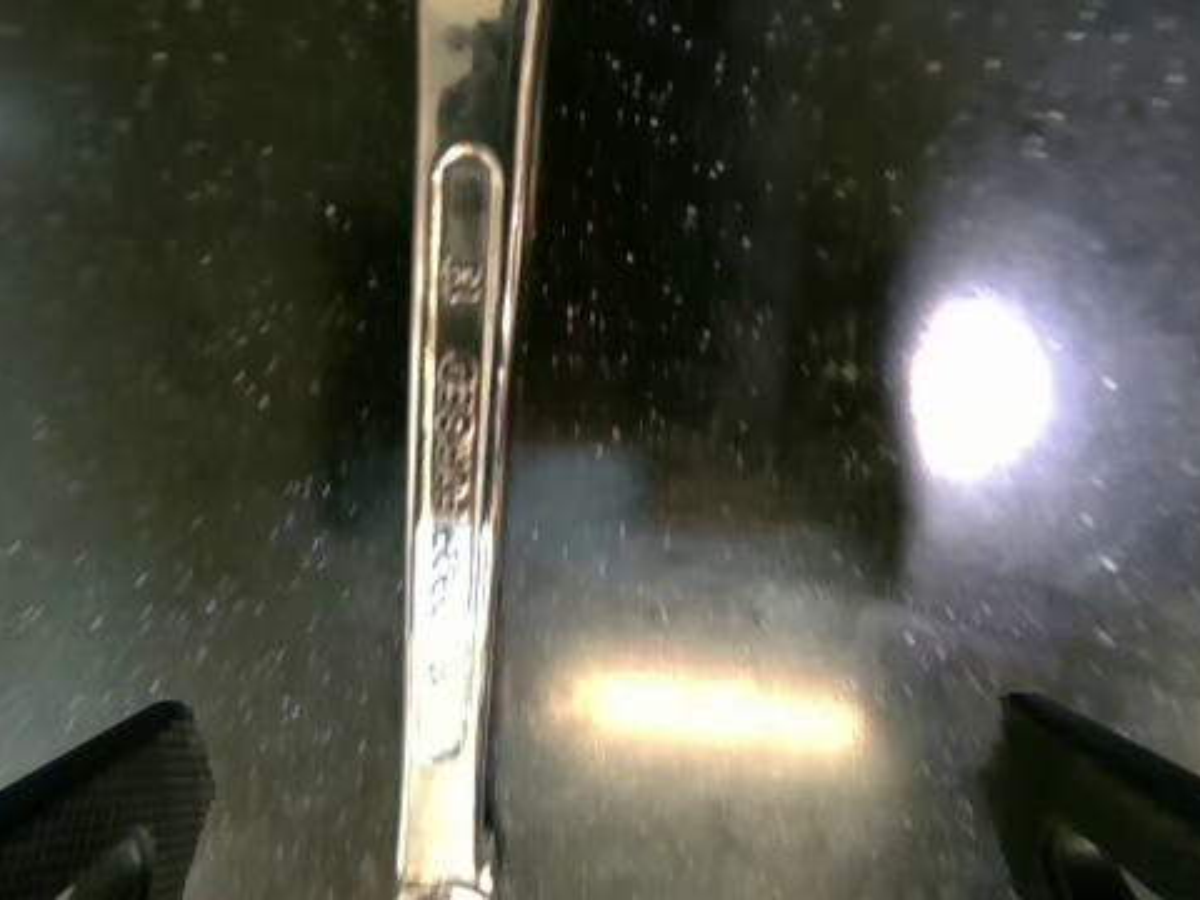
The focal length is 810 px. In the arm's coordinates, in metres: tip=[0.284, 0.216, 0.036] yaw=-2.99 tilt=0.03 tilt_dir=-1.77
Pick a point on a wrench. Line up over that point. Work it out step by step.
Wrench: pixel (458, 451)
Where the gripper would land: (588, 605)
Offset right in the image ~ -0.018 m
Offset up in the image ~ 0.025 m
Image right, in the arm's axes = (cos(yaw), sin(yaw)) = (cos(-2.99), sin(-2.99)) = (-0.989, -0.151)
Image up, in the arm's axes = (-sin(yaw), cos(yaw)) = (0.151, -0.989)
Move = offset right * image right + offset up * image up = -0.018 * (-0.989, -0.151) + 0.025 * (0.151, -0.989) = (0.022, -0.022) m
New position = tip + move = (0.284, 0.216) + (0.022, -0.022) = (0.306, 0.194) m
Distance to move = sqrt(0.022**2 + (-0.022)**2) = 0.031 m
Lined up before the move (within 0.02 m)? 0.031 >= 0.02, so no
